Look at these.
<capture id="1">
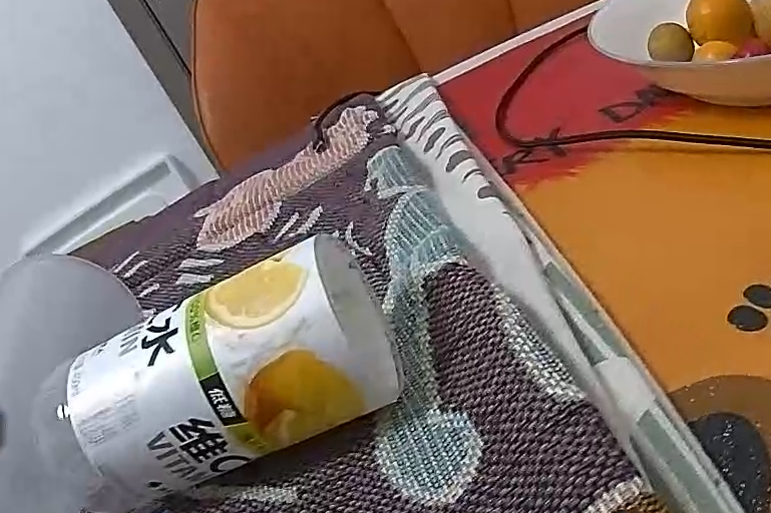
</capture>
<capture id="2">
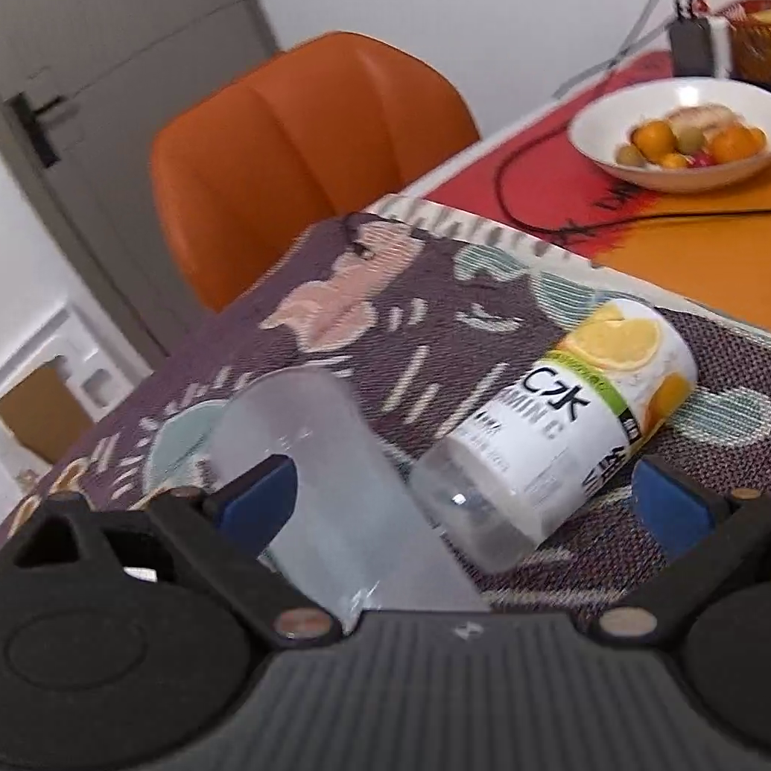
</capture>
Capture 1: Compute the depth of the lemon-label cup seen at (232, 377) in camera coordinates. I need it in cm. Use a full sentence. By my estimate, the lemon-label cup seen at (232, 377) is 22.6 cm from the camera.
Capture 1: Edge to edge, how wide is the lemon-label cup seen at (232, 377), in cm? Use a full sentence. Width-wise, the lemon-label cup seen at (232, 377) comes in at 5.6 cm.
